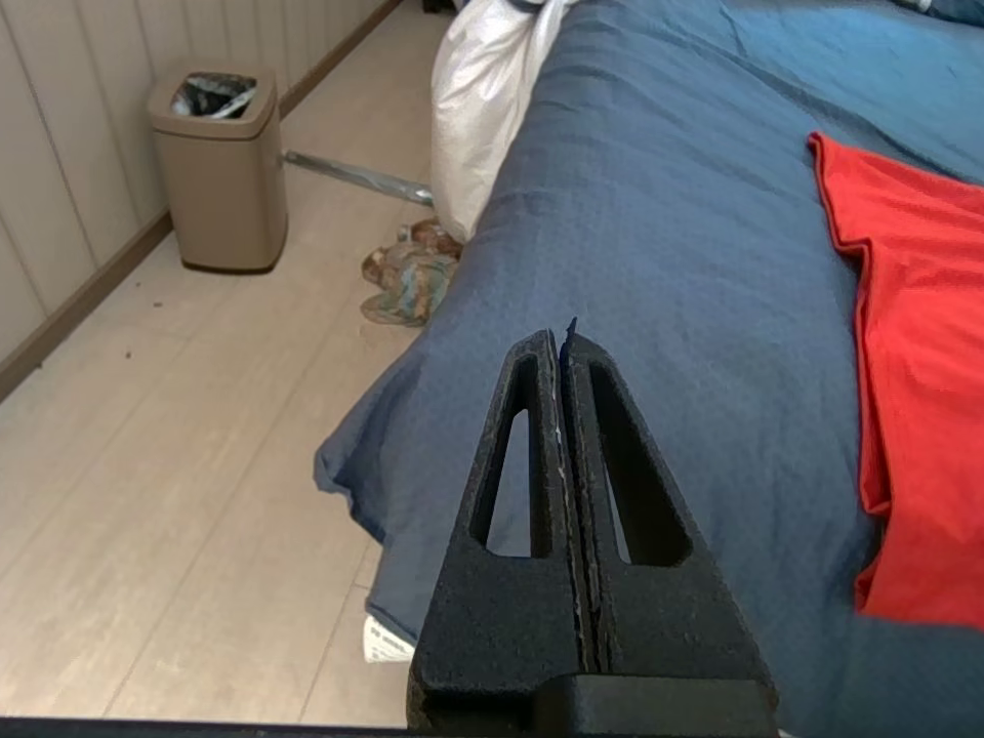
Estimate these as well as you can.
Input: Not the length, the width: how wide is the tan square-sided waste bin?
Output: My estimate is 17.7 cm.
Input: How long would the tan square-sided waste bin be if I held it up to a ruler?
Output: Best guess, 32.4 cm.
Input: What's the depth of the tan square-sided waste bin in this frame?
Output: The depth is 98.6 cm.
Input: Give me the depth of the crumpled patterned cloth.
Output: It's roughly 112.1 cm from the lens.
